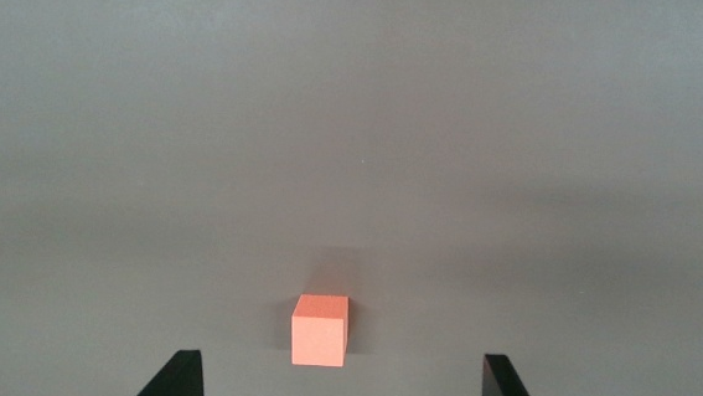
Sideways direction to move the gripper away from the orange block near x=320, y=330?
right
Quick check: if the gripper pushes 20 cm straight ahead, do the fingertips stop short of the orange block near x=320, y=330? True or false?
True
